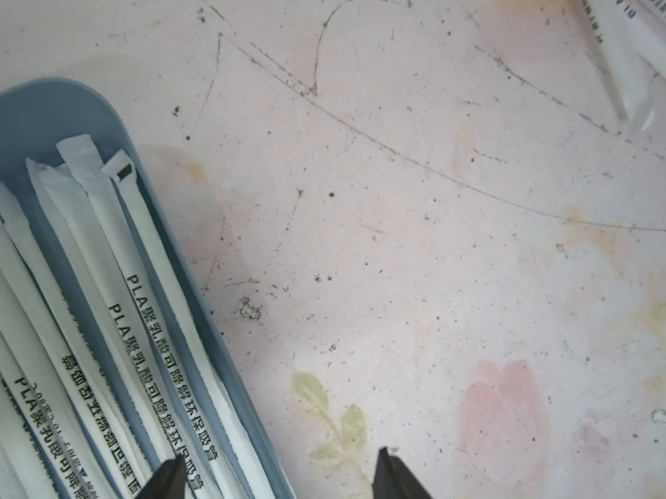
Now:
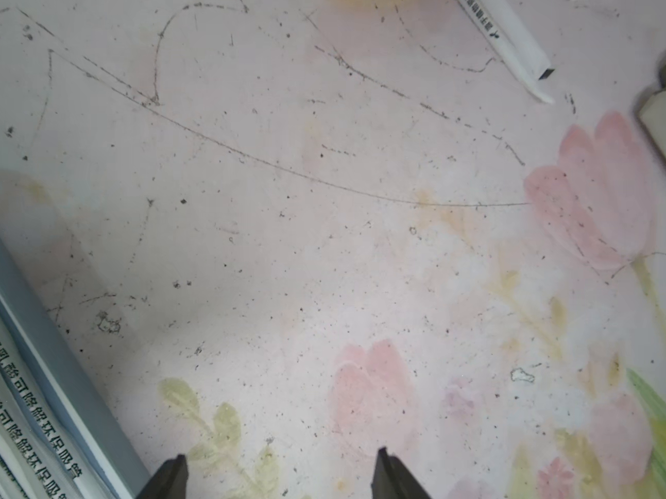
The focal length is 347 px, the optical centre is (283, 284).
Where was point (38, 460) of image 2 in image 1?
[180, 437]
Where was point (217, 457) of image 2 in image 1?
[341, 458]
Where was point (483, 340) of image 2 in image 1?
[625, 373]
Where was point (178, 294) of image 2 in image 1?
[318, 288]
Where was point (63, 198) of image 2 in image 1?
[219, 180]
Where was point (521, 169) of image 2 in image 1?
out of view
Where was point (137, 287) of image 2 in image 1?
[280, 276]
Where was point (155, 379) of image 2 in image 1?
[288, 371]
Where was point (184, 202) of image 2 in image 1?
[332, 195]
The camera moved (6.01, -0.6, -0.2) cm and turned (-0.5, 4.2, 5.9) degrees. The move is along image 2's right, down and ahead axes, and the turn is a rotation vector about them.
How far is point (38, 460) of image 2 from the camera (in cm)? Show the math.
Same point in image 1: (180, 437)
Lens distortion: small, but non-square pixels can throw off triangulation
Estimated depth ≈ 16.3 cm
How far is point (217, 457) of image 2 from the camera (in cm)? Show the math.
Same point in image 1: (341, 458)
Lens distortion: small, but non-square pixels can throw off triangulation
Estimated depth ≈ 18.3 cm
